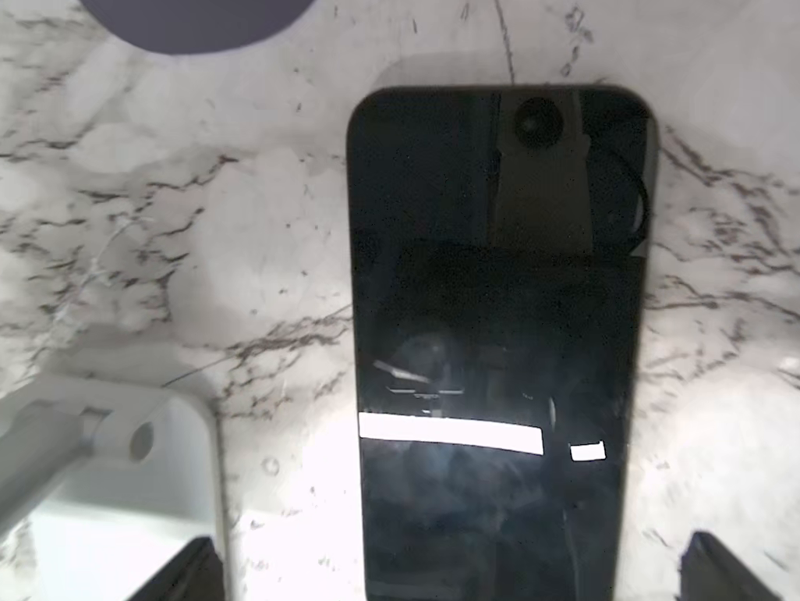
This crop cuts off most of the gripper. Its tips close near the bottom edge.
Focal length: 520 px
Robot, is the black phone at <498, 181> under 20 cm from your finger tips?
yes

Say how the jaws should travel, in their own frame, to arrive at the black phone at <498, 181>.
1.4 cm to the right, 5.1 cm up, 5.4 cm forward

